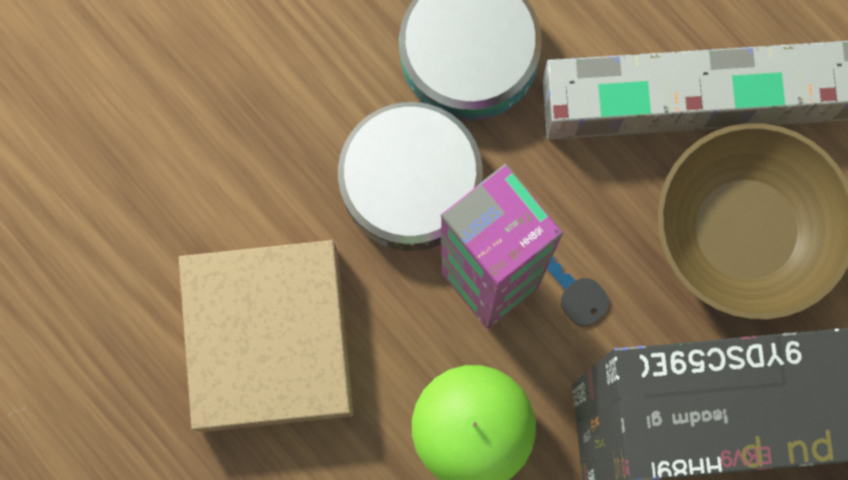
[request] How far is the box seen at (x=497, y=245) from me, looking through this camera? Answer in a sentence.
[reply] The depth of the box seen at (x=497, y=245) is 67cm.
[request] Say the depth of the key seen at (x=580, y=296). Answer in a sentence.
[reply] The key seen at (x=580, y=296) lies at roughly 86cm from the camera.
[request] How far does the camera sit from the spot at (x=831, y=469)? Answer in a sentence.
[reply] The camera's distance to the spot at (x=831, y=469) comes out to 84cm.
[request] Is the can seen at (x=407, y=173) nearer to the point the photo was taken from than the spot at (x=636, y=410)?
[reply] Nope.
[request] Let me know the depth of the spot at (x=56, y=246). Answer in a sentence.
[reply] The distance between the lens and the spot at (x=56, y=246) is 87cm.
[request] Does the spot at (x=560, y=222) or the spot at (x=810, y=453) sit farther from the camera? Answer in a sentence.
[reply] Comparing how far the spot at (x=560, y=222) and the spot at (x=810, y=453) are from the camera, the farther is the spot at (x=560, y=222).
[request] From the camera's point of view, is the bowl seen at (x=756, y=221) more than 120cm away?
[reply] Nope.
